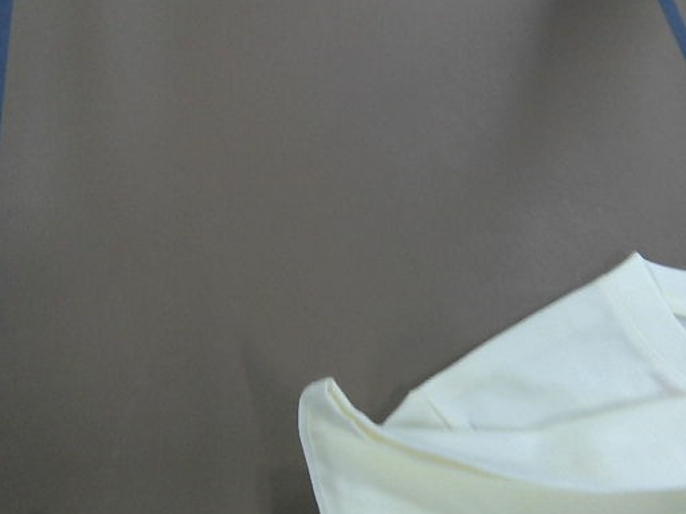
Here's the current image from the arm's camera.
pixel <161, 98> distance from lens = 0.347 metres
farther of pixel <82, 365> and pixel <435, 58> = Pixel <435, 58>
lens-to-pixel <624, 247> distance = 0.313 metres
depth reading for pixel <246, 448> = 0.265 metres
